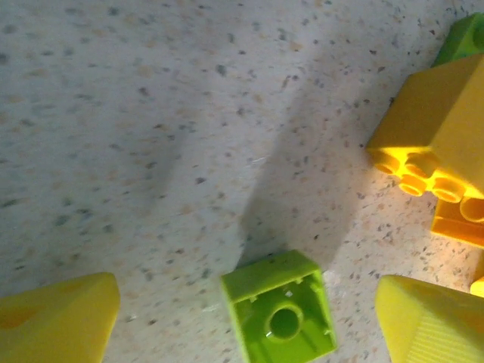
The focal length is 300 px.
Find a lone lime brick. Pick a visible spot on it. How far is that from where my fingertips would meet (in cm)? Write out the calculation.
Where the fingertips would meet: pixel (245, 289), depth ≈ 9.3 cm
Lone lime brick: pixel (280, 318), depth ≈ 9.9 cm
Forward = object depth - fingertip depth = 9.9 - 9.3 = 0.6 cm
Right of the fingertips ≈ 1.2 cm
Down from the fingertips ≈ 1.2 cm
Total distance = √(forward² + right² + down²) = √(0.6² + 1.2² + 1.2²) = 1.8 cm
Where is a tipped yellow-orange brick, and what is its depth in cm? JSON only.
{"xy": [439, 144], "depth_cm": 9.3}
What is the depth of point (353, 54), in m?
0.12
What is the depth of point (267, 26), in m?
0.11
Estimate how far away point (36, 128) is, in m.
0.09
